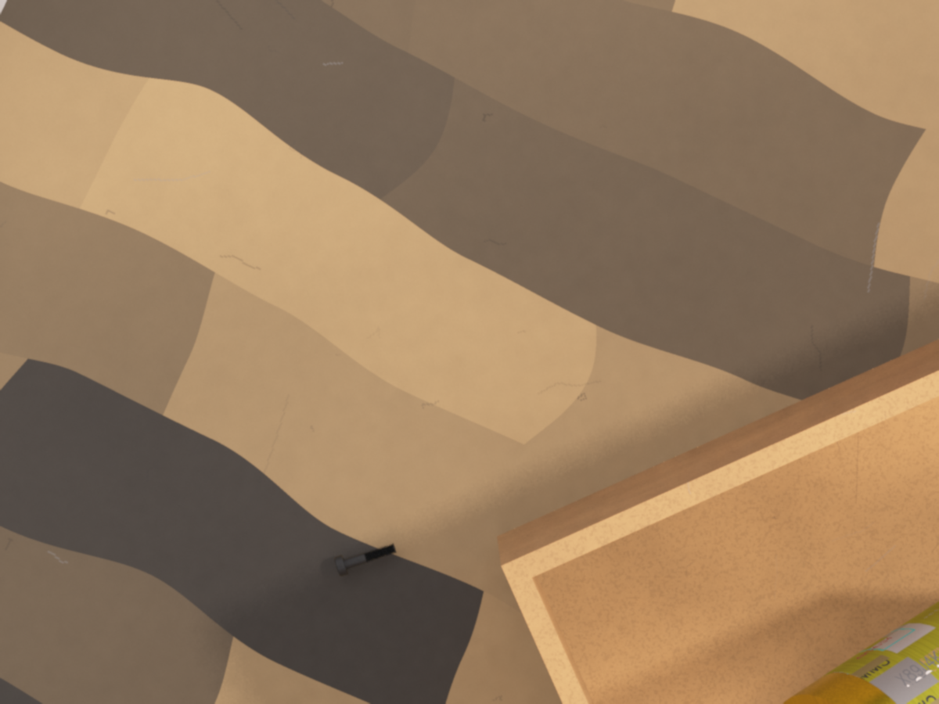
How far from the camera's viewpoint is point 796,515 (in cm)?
90.8

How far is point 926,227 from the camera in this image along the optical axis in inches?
35.86

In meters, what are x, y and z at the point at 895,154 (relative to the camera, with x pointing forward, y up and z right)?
(0.911, 0.072, 0.156)

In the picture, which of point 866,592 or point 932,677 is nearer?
point 932,677

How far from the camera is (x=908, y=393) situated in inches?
31.13

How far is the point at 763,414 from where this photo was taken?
91.1cm

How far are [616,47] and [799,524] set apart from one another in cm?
18.7

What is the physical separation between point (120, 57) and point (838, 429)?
0.303 metres

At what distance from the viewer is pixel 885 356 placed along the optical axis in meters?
0.911

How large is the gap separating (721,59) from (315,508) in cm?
22.1

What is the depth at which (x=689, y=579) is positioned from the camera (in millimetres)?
908

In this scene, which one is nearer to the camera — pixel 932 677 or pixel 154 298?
pixel 932 677

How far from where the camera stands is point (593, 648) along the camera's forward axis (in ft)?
2.980

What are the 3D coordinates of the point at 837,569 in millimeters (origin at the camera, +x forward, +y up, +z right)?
(908, -79, 134)

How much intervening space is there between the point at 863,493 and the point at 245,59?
27.6 centimetres

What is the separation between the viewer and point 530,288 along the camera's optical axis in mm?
911
